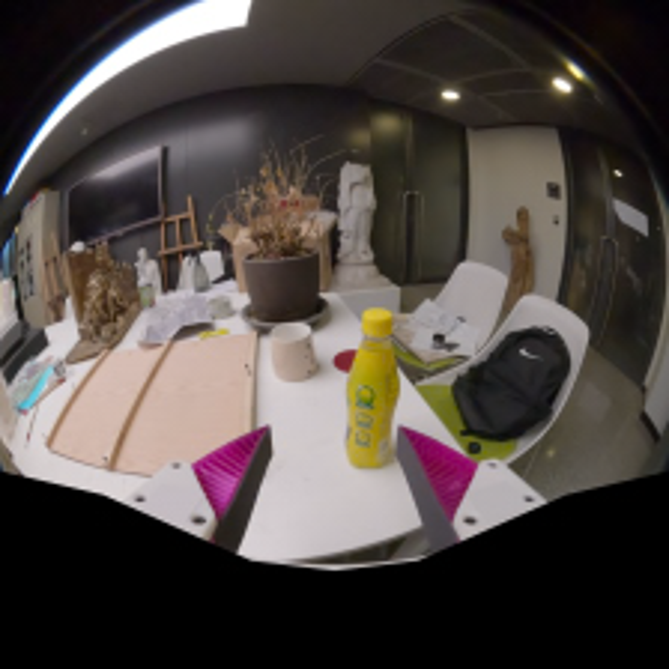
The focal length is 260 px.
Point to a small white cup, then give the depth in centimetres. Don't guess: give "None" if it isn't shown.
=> (294,353), 50cm
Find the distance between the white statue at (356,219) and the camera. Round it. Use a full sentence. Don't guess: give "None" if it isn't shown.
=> The camera's distance to the white statue at (356,219) comes out to 233cm.
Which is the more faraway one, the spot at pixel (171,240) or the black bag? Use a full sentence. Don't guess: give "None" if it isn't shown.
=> Checking the spot at pixel (171,240) against the black bag, the farther from the camera turns out to be the spot at pixel (171,240).
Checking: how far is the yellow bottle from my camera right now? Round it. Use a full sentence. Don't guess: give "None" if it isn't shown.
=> The range from the camera to the yellow bottle is 27cm.
